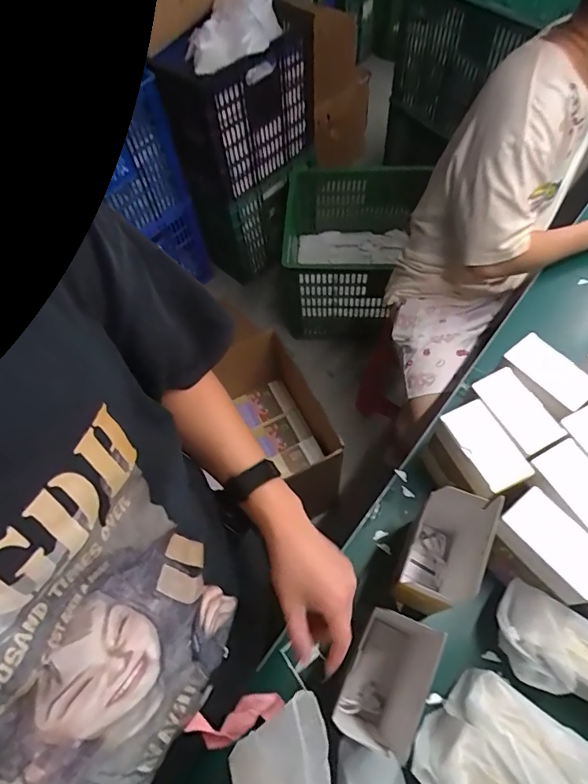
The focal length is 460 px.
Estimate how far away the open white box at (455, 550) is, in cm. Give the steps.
Opposite edges: (462, 490), (426, 615)
Actual span ≈ 16.7 cm
Span in the image = sqrt((462 - 426)^2 + (615 - 490)^2) = 130 px
Distance from the camera = focal length * actual span / span in the image = 460 * 16.7 / 130 = 59.1 cm
